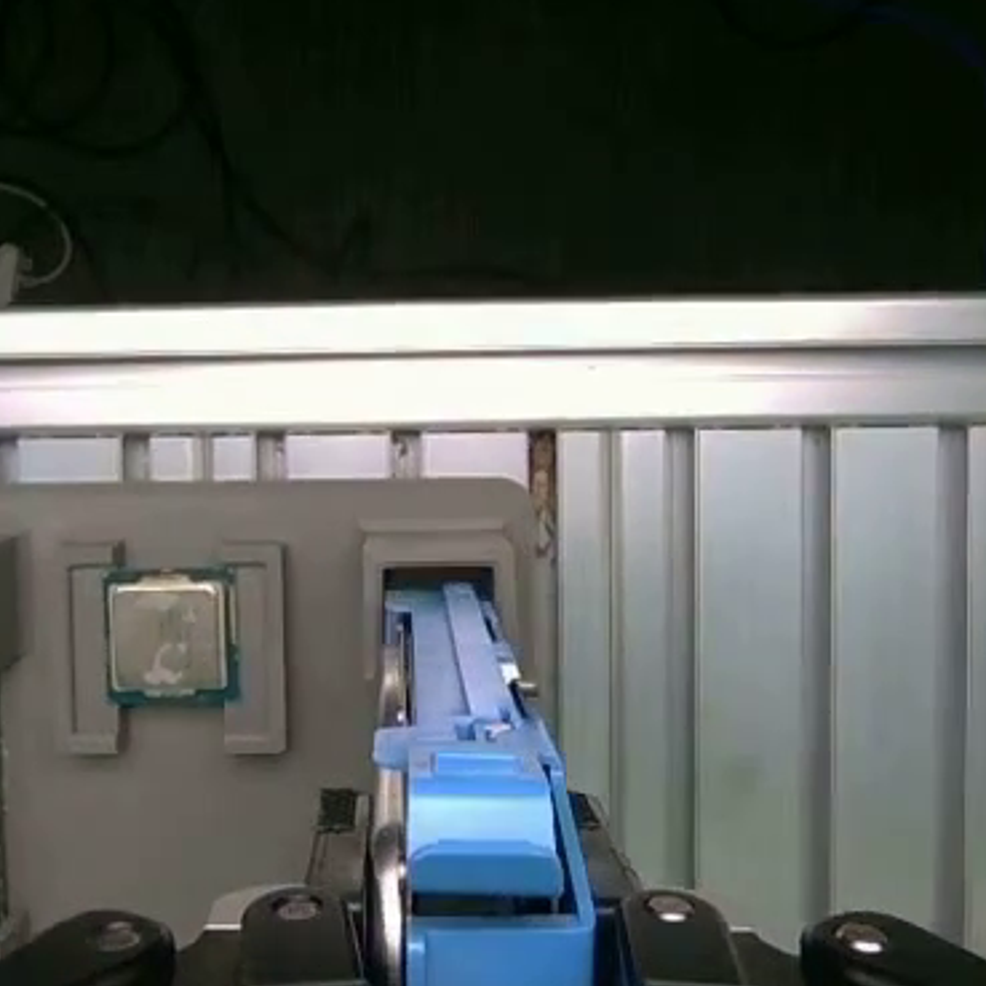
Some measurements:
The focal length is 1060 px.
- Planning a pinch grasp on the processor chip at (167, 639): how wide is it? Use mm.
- Around 35 mm.
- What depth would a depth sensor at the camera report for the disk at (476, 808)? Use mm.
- Around 119 mm.
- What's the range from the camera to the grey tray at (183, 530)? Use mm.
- Around 299 mm.
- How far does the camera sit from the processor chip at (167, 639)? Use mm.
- Around 291 mm.
